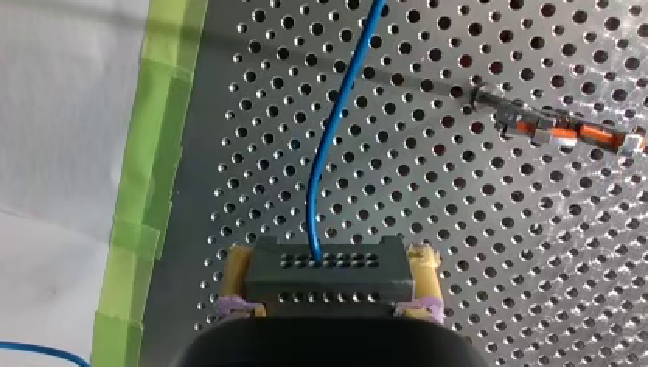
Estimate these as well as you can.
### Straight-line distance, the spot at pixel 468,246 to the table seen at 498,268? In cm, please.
2.7 cm

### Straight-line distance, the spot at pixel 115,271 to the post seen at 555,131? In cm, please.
34.8 cm

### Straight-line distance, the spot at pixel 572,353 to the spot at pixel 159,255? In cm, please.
32.9 cm

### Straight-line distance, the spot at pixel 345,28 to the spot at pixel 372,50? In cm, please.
2.2 cm

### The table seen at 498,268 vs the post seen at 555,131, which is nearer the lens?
the post

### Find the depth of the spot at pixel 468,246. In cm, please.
34.0 cm

